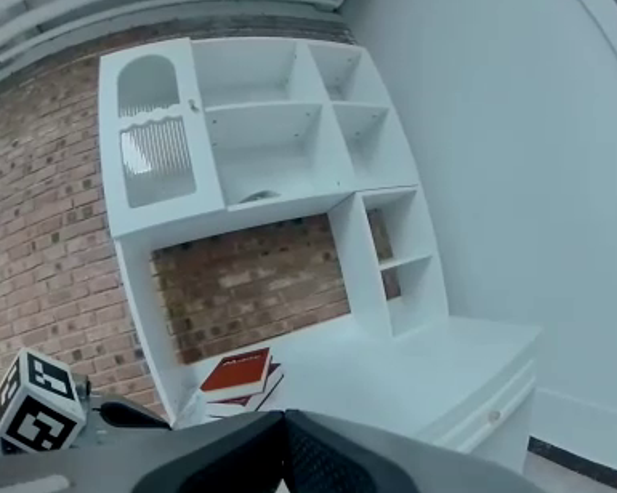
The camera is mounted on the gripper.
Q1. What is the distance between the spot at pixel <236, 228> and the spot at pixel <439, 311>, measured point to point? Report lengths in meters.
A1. Looks like 0.810 m.

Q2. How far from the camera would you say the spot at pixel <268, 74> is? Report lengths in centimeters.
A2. Estimated at 91.9 cm.

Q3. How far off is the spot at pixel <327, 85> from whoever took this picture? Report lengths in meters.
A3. It's 1.068 m away.

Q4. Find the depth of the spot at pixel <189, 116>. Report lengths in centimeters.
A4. Somewhere near 60.8 cm.

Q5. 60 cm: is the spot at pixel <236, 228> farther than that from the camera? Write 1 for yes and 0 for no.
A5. 1

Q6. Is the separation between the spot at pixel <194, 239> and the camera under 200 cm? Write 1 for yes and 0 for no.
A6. 1

